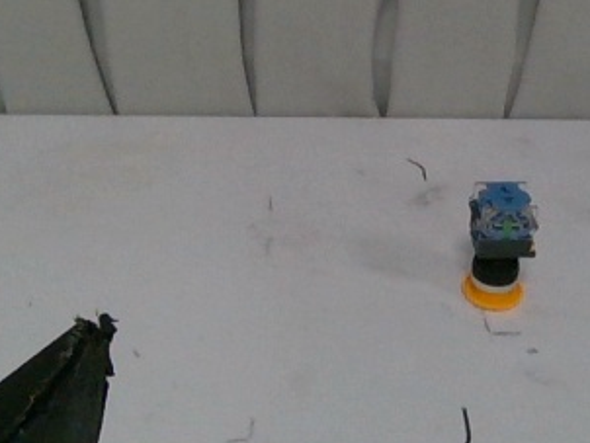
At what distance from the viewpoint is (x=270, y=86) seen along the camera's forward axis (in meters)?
0.668

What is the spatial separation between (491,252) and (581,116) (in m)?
0.281

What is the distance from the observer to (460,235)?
545 millimetres

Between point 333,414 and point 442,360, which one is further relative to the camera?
point 442,360

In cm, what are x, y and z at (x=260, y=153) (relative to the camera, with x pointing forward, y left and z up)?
(64.2, 2.7, 5.7)

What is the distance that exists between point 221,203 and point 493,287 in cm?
21.3

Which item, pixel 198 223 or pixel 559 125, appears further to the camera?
pixel 559 125

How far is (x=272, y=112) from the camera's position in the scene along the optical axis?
0.688 metres

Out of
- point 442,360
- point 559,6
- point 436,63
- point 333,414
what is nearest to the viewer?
point 333,414

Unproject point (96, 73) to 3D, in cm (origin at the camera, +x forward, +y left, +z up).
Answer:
(67.0, 16.8, 12.7)

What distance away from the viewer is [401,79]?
0.653 metres

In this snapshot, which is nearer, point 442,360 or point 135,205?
point 442,360

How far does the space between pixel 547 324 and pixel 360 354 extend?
0.117 metres

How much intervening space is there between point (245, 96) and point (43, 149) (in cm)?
17.1

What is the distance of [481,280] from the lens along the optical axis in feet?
1.562

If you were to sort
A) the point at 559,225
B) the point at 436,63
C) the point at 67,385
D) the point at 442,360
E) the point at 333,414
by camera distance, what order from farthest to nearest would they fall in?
1. the point at 436,63
2. the point at 559,225
3. the point at 442,360
4. the point at 333,414
5. the point at 67,385

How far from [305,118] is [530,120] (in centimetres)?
20.0

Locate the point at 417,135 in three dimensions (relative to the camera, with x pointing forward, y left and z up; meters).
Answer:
(0.662, -0.105, 0.074)

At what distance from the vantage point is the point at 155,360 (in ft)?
1.502

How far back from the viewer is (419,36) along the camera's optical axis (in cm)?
62.1

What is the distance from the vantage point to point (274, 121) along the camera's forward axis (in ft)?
2.251

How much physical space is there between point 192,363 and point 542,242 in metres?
0.253

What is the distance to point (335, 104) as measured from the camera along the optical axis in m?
0.679
